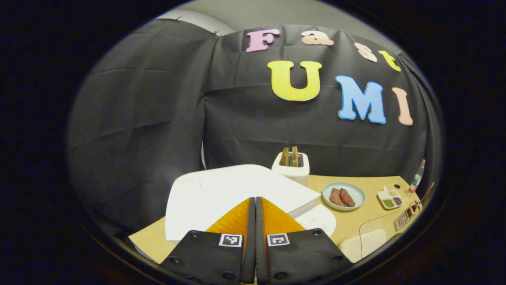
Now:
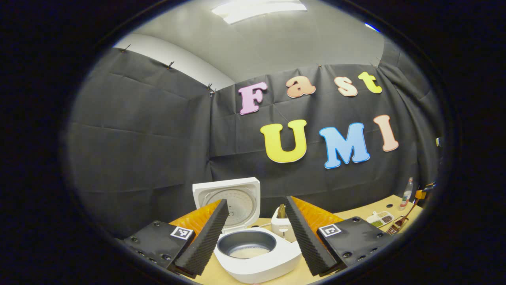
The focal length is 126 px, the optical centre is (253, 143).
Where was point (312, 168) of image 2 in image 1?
[323, 113]
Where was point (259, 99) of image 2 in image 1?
[269, 41]
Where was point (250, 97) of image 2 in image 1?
[259, 39]
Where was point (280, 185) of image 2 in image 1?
[284, 127]
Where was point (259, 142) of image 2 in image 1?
[264, 76]
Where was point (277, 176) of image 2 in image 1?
[282, 116]
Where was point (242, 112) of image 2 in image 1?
[248, 50]
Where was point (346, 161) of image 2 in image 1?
[362, 116]
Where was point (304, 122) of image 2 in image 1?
[319, 64]
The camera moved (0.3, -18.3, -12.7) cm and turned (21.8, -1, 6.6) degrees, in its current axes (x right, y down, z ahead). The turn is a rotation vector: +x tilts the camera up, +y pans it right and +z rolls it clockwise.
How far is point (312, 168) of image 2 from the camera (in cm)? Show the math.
Match in image 1: (323, 113)
Lens distortion: too large to triangulate
Depth ≈ 79.8 cm
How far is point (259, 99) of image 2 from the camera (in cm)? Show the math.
Match in image 1: (269, 41)
Lens distortion: too large to triangulate
Depth ≈ 110.2 cm
